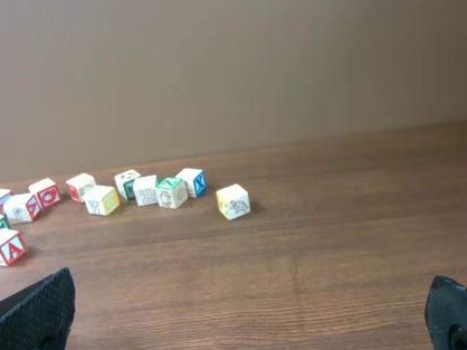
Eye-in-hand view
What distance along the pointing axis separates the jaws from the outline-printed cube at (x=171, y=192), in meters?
0.348 meters
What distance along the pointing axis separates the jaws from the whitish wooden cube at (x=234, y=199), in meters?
0.313 meters
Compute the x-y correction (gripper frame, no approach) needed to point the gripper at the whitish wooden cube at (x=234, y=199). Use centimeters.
left by 2.3 centimeters and down by 15.7 centimeters
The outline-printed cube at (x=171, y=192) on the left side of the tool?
yep
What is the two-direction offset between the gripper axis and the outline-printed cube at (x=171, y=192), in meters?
left by 0.108 meters and down by 0.168 meters
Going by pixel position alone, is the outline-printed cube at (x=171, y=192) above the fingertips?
yep
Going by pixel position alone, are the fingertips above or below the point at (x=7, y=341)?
above
